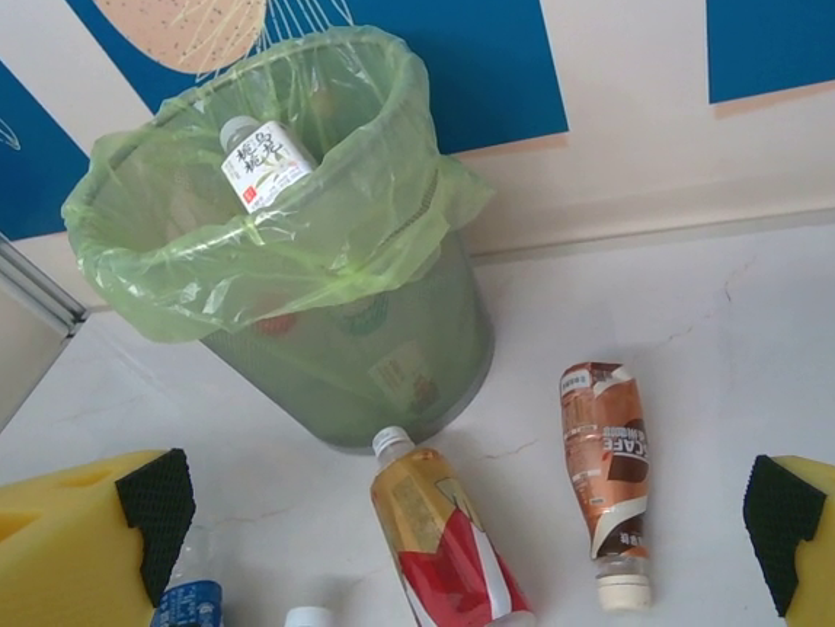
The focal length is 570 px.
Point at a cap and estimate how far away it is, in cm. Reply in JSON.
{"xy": [618, 591], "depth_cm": 34.9}
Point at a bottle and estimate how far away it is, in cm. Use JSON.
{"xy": [457, 582], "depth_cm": 34.9}
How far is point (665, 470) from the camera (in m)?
0.420
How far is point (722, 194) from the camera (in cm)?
56.5
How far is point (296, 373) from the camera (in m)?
0.421
